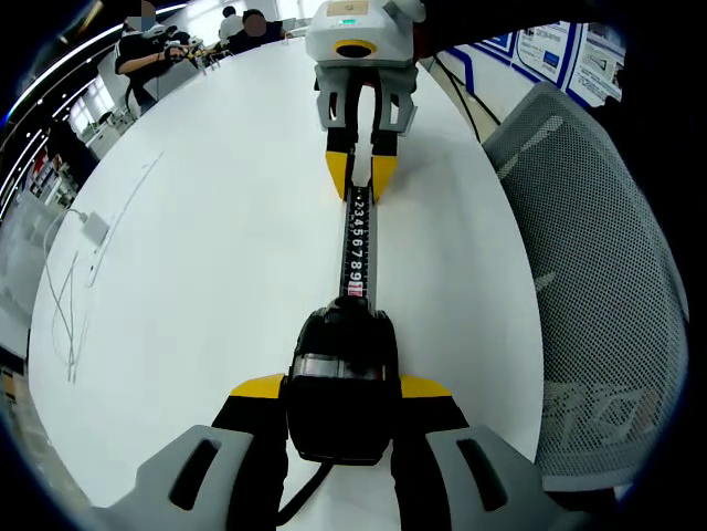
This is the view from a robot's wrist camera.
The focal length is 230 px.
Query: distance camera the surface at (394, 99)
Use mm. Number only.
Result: 156
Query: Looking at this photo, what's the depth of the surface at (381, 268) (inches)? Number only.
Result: 7.5
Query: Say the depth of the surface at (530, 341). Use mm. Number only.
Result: 153
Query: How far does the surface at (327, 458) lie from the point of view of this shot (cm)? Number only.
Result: 7.4
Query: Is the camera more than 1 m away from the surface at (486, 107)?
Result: yes
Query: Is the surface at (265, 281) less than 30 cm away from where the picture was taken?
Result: yes
